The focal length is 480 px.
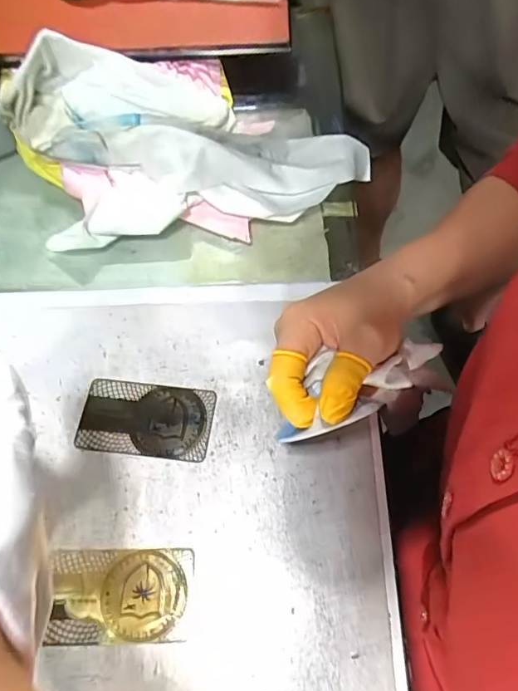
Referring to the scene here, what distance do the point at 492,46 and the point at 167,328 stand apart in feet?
1.598

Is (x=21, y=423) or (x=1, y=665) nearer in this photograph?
(x=1, y=665)

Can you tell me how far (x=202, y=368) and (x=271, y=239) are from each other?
12.3cm

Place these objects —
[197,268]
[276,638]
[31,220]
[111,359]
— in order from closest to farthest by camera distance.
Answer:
[276,638]
[111,359]
[197,268]
[31,220]

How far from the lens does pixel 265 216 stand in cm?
38.4

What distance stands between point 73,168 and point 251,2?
0.757 feet

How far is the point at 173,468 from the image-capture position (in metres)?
0.296

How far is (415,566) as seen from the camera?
0.330 m

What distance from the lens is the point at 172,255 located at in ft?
1.252

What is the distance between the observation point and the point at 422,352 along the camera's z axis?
0.962 feet

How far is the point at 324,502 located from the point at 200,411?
9.8 cm

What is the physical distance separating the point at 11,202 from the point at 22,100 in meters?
0.080

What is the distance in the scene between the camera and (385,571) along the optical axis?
25.8 cm

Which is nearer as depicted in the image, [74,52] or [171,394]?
[171,394]

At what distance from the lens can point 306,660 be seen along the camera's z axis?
0.242m

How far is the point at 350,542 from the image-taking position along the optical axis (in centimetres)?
26.6

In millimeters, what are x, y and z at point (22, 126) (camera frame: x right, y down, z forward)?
(-198, -183, 424)

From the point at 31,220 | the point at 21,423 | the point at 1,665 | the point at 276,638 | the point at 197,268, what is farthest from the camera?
the point at 31,220

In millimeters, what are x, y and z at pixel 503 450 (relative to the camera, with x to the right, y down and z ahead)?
(94, 40, 176)

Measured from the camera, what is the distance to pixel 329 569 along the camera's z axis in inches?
10.25

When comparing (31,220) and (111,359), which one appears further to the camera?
(31,220)

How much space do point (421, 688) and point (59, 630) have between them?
247 millimetres

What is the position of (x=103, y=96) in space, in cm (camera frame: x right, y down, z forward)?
(-13.3, -21.2, 43.2)
